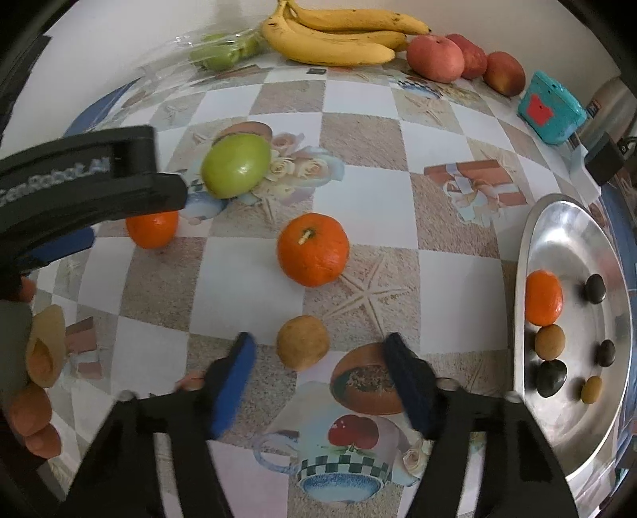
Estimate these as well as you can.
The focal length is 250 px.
A puck slides from the smaller orange @ column 151, row 231 horizontally toward the left border of the image. Will it go over the image's central vertical line? no
Wedging a spacer between the smaller orange @ column 151, row 231 and the small brown round fruit @ column 301, row 338, should it be placed just left or right of the smaller orange @ column 151, row 231 in the image? right
When a scanner sweeps this picture from top to bottom, does it reach the green fruit @ column 235, row 164 later than the small brown round fruit @ column 301, row 338? no
